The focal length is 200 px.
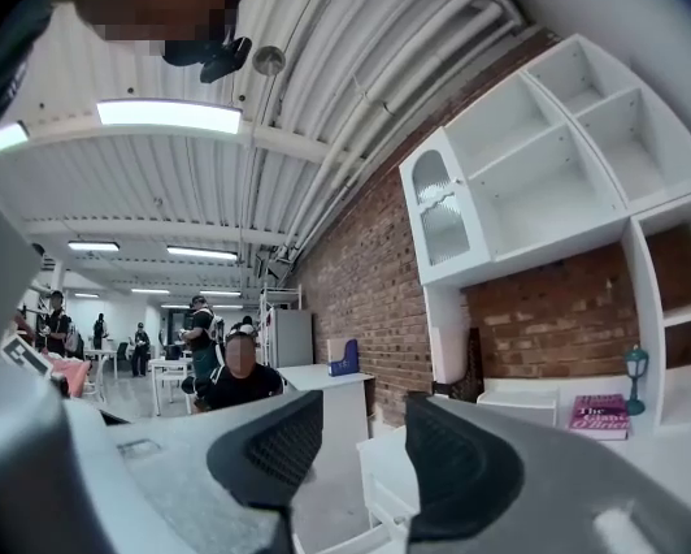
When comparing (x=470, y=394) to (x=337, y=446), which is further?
(x=337, y=446)

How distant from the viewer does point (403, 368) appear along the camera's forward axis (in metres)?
1.189

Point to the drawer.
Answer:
(343,553)

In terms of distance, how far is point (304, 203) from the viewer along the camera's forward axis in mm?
2105

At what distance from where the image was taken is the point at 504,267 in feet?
1.790

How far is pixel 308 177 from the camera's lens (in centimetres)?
221.1

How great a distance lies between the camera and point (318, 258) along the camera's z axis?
283.0 centimetres

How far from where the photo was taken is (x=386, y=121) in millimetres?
1190

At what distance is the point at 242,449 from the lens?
4.3 centimetres

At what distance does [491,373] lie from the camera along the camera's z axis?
0.673 metres

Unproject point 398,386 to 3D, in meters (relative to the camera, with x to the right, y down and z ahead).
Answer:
(0.358, 0.765, 1.201)

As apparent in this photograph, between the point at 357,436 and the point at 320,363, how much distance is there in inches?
52.66

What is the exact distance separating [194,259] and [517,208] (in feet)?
16.952

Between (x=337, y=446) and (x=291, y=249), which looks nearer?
(x=337, y=446)

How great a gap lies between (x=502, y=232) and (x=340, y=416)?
1530 millimetres

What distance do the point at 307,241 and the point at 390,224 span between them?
1.641 m

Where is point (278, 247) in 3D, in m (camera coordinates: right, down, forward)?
(-1.288, -0.567, 3.685)

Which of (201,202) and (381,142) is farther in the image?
(201,202)
